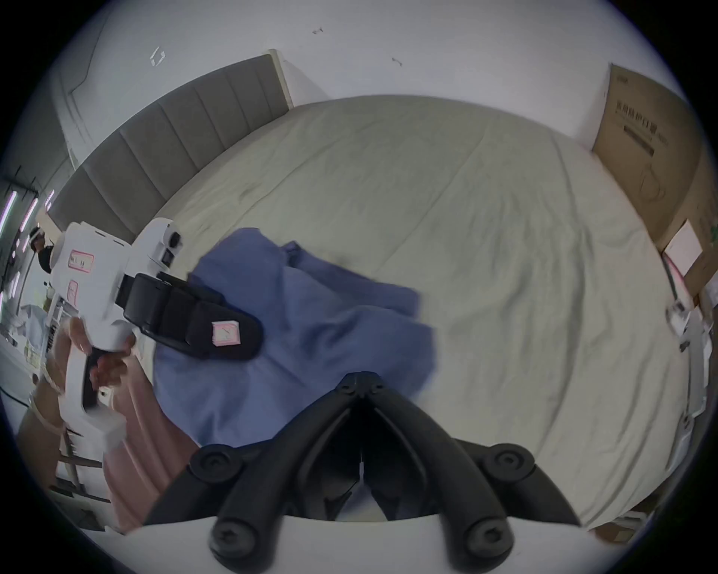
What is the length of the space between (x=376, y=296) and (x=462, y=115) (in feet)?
2.164

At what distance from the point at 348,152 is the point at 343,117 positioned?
297mm

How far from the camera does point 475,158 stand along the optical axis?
0.306 meters

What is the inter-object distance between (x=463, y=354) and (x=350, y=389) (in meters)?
0.122

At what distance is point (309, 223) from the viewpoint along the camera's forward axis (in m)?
0.265

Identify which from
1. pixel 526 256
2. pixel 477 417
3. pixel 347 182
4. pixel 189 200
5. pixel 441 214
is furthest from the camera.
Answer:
pixel 189 200

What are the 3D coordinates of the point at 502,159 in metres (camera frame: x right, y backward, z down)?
(0.281, -0.303, -0.251)

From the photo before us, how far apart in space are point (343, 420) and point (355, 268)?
16.5 centimetres

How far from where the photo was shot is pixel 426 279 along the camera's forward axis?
0.658 ft

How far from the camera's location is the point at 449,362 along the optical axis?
159mm

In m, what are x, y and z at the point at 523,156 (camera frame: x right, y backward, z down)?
(0.357, -0.310, -0.284)

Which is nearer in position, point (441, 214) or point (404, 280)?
point (404, 280)

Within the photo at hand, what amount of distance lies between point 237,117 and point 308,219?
816 millimetres

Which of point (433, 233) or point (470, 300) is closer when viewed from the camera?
point (470, 300)

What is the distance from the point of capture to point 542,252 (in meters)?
0.194

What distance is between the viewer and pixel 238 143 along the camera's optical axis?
606mm

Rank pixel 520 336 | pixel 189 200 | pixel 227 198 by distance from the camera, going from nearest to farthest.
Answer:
pixel 520 336 < pixel 227 198 < pixel 189 200

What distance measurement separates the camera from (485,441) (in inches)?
4.77

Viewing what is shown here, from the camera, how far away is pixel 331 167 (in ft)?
1.096

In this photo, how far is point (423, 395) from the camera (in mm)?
150

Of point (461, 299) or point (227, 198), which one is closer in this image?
point (461, 299)

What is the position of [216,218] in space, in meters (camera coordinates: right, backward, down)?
(-0.260, -0.321, -0.126)

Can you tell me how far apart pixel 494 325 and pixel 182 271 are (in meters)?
0.426
